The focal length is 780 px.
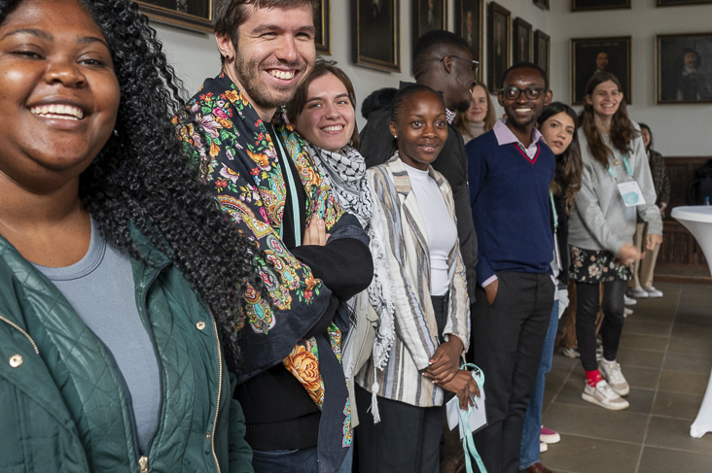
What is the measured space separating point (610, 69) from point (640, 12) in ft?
2.90

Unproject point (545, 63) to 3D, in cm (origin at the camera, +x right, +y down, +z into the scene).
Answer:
(266, -246, 1118)

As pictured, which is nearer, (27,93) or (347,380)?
(27,93)

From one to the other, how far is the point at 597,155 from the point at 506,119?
196 centimetres

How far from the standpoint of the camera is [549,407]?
577 cm

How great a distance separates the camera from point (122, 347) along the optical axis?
1.24 meters

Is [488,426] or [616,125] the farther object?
[616,125]

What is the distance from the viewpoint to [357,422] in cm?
265

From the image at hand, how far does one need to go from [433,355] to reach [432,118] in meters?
0.88

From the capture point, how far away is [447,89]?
3.79m

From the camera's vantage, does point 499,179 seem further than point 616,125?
No

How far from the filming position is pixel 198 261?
144 centimetres

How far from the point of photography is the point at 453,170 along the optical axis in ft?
11.2

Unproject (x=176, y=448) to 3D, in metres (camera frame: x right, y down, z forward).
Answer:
(-0.29, 0.34, 1.24)

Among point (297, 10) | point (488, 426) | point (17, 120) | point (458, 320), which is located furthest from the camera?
point (488, 426)

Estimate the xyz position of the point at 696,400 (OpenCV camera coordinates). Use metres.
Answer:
(2.46, 1.18, 5.91)

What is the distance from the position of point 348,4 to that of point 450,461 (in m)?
2.93

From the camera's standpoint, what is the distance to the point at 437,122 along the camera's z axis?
296cm

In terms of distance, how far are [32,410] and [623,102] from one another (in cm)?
538

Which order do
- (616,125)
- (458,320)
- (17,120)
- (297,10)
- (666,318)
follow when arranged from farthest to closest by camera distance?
(666,318), (616,125), (458,320), (297,10), (17,120)

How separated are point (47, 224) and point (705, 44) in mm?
11521

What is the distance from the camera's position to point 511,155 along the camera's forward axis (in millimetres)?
3691

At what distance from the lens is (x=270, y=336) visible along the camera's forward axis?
68.2 inches
